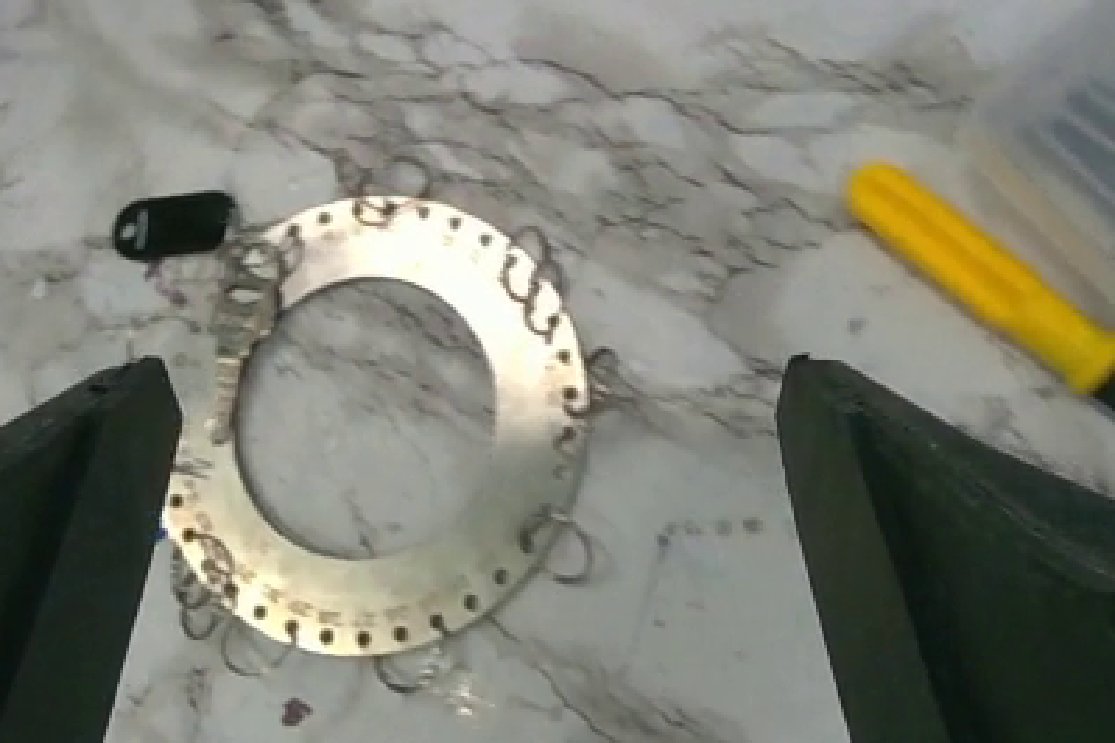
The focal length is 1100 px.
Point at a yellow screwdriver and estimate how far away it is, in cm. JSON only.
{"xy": [906, 216], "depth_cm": 29.4}
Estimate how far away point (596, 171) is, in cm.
33.9
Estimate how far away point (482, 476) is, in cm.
32.4
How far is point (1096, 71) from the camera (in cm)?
27.0
